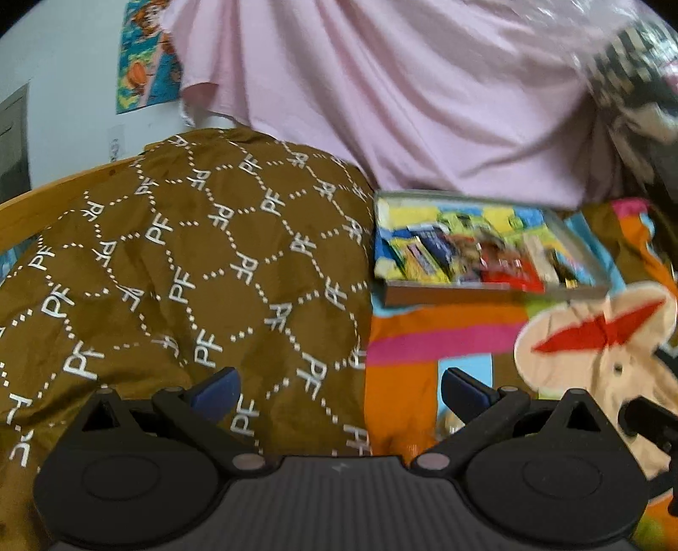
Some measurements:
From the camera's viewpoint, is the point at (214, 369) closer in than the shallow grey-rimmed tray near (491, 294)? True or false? True
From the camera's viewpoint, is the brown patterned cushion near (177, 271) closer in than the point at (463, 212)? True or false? True
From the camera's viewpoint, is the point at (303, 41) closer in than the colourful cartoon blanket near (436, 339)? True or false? False
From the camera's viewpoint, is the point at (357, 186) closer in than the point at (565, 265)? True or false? False
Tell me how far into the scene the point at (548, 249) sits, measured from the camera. Approximately 38.0 centimeters
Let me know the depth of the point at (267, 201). Approximately 37.9 centimeters
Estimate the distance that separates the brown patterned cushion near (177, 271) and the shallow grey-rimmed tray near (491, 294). Approximately 34.9 centimeters
